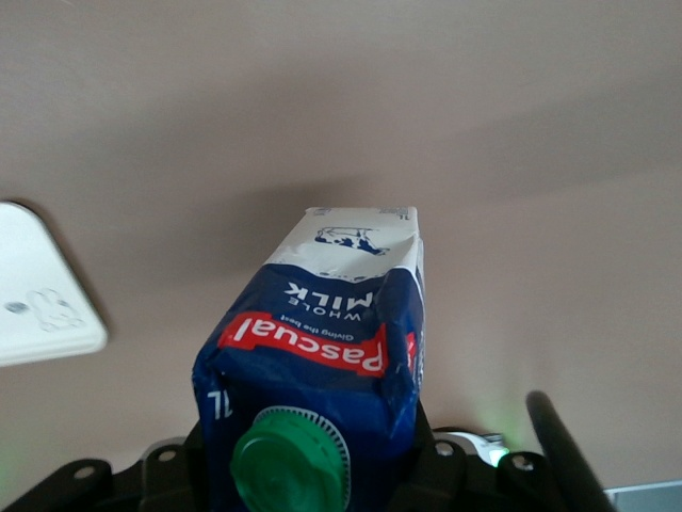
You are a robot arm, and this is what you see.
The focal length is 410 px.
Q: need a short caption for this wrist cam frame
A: Carton held in a black gripper
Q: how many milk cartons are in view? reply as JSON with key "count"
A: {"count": 1}
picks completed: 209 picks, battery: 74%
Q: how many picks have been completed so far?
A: 209 picks have been completed.
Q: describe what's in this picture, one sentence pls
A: A blue and white Pascual whole milk carton with a green cap appears upside down in front of black gripper parts, over a plain greyish-beige surface with a white object bearing a faint rabbit drawing at the left.
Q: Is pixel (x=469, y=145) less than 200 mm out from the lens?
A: No
